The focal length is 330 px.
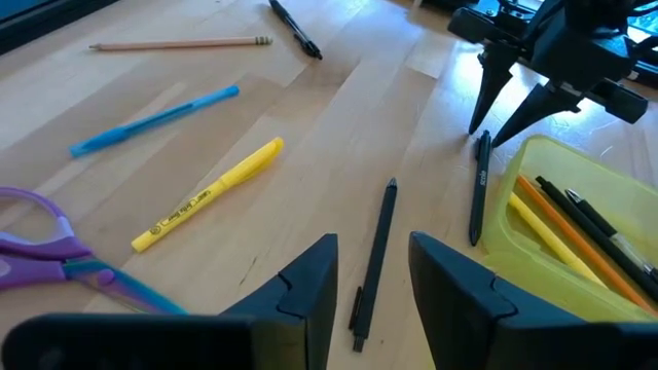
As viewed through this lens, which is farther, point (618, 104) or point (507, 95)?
point (507, 95)

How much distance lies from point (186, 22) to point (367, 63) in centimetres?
22.4

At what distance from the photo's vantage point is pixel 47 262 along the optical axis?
0.21 meters

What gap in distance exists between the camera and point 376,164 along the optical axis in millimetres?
313

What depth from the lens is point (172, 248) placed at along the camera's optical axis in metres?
0.23

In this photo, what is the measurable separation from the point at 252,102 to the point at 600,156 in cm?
39.6

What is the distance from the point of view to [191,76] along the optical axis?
0.34 metres

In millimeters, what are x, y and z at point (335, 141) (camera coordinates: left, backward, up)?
(-4, -322, 47)

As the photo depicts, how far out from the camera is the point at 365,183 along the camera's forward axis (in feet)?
0.98

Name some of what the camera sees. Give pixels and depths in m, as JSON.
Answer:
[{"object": "blue pen", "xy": [154, 117], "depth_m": 0.294}, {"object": "yellow highlighter", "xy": [211, 193], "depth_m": 0.255}, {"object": "black pen", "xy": [375, 261], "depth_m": 0.250}]

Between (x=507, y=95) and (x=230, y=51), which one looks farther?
(x=507, y=95)

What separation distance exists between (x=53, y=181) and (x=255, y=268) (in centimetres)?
16.8

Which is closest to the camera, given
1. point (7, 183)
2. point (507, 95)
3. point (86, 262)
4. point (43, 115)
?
point (86, 262)

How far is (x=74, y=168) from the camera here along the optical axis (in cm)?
25.8

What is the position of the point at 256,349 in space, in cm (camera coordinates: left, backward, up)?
(0.8, -3.7, -1.8)

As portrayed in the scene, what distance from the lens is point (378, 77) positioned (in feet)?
1.30

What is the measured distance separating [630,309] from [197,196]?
1.073 ft

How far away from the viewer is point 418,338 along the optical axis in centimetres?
22.7
